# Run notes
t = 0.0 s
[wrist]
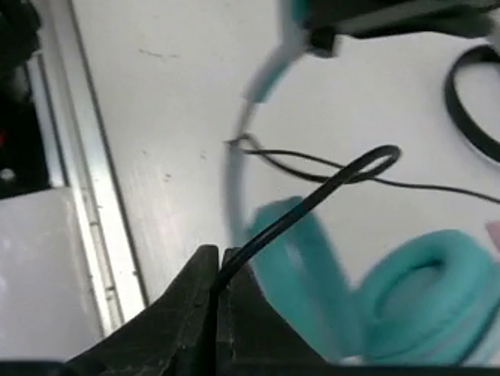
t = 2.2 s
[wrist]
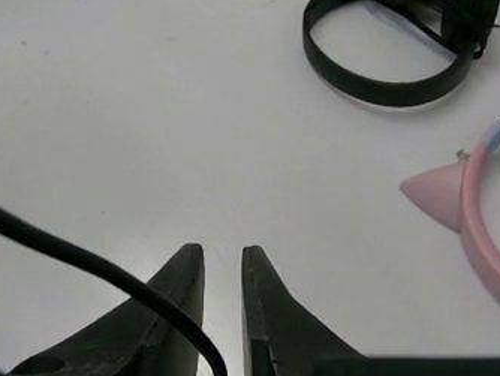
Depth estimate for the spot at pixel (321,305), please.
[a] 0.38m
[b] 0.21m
a
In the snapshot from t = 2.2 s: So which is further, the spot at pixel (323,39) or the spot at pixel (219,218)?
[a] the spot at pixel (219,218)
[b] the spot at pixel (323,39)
b
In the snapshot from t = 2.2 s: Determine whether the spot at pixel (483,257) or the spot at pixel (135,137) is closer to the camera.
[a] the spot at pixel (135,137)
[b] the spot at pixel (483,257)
b
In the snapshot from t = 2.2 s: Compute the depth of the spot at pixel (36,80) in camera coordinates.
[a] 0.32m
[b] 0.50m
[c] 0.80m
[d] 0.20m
b
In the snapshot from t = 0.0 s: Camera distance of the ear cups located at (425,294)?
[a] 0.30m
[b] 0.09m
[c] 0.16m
a
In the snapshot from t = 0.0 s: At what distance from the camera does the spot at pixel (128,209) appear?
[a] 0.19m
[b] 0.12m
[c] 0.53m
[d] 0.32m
c
